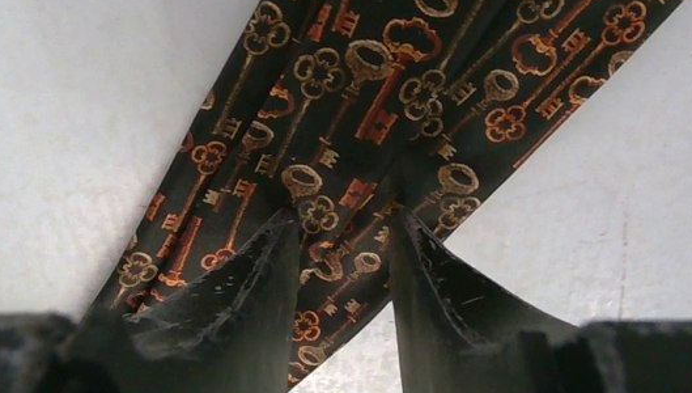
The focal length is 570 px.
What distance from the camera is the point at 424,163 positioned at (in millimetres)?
135

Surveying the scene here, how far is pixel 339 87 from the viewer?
12.3cm

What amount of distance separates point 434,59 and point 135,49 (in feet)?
0.219

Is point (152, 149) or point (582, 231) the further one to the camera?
point (582, 231)

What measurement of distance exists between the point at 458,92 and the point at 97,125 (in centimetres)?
8.6

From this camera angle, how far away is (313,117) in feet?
0.419

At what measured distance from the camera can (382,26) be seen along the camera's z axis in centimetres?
11.5

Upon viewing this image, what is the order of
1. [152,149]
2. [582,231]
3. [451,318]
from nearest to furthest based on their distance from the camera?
1. [451,318]
2. [152,149]
3. [582,231]

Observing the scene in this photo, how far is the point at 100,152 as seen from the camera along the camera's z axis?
0.138 meters

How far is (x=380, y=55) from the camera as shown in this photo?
0.118 m

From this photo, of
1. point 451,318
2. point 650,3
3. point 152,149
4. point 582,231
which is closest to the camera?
point 451,318

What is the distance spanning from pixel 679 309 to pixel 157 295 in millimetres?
162

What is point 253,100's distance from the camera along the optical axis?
0.129 m

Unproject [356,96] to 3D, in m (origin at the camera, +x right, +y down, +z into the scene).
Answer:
(0.002, -0.022, 0.124)

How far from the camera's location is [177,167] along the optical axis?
0.140 metres

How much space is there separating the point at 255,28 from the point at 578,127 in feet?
0.278

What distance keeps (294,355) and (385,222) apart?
0.054 m

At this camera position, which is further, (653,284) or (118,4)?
(653,284)

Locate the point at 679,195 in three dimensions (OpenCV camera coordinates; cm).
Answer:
(9.4, 0.0, 15.8)

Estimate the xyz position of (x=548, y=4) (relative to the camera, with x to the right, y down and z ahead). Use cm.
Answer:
(4.2, -4.0, 11.4)

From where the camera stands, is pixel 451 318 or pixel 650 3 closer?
pixel 451 318

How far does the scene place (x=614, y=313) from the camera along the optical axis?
0.182m

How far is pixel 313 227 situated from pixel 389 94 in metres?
0.041
